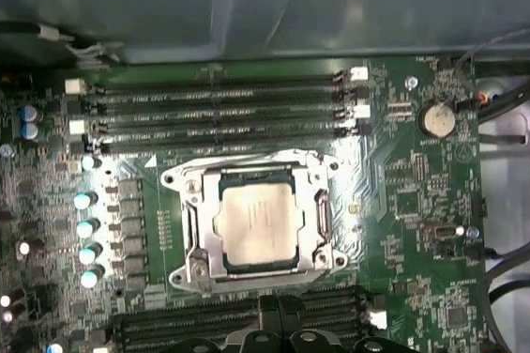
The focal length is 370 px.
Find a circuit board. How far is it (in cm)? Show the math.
Position in the image: (68, 153)
Endpoints: (210, 64), (222, 339)
Apparent size = √((222 - 210)² + (339 - 64)²) = 275 px
True size ≈ 15.3 cm
Distance from the camera = focal length × true size / apparent size = 370 × 15.3 / 275 = 20.6 cm
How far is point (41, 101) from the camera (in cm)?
19.6
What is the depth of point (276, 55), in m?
0.207
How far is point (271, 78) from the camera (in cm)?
21.0
